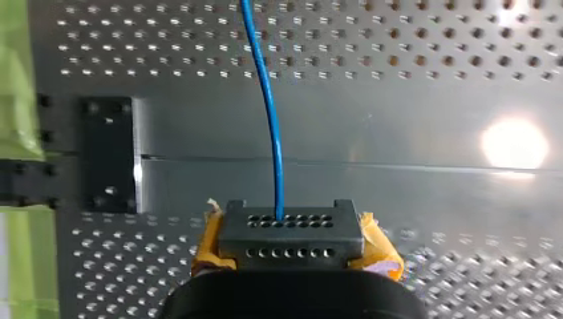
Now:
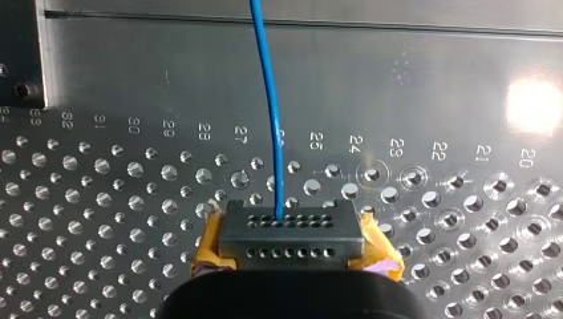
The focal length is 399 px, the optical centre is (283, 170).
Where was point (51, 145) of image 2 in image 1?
[140, 236]
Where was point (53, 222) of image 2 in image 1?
[137, 288]
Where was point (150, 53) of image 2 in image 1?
[207, 179]
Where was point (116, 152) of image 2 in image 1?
[183, 239]
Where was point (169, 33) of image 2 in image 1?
[219, 168]
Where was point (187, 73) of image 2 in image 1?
[230, 190]
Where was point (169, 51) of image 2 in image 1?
[219, 177]
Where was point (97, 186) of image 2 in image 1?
[169, 263]
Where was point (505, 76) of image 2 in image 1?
[418, 190]
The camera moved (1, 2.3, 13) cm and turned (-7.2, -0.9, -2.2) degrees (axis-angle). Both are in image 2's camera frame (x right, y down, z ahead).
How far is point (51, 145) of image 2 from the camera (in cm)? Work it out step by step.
Same point in image 1: (140, 236)
Lens distortion: small
Without the rotation = (140, 236) rotated by (7.2, 0.9, 2.2) degrees = (147, 180)
Parallax in x = 147 - 51 = 96 px
Pixels from centre = 147 - 283 = -136 px
Depth = (focal length * move right - pixels from centre * move ahead) / parallax = (399 * 1 - (-136) * 13) / 96 = (399 - (-1768)) / 96 = 2167 / 96 = 22.6 cm
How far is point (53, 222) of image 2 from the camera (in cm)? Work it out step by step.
Same point in image 1: (137, 288)
Lens distortion: small
Without the rotation = (137, 288) rotated by (7.2, 0.9, 2.2) degrees = (145, 229)
Parallax in x = 145 - 53 = 92 px
Pixels from centre = 145 - 283 = -138 px
Depth = (focal length * move right - pixels from centre * move ahead) / parallax = (399 * 1 - (-138) * 13) / 92 = (399 - (-1794)) / 92 = 2193 / 92 = 23.8 cm
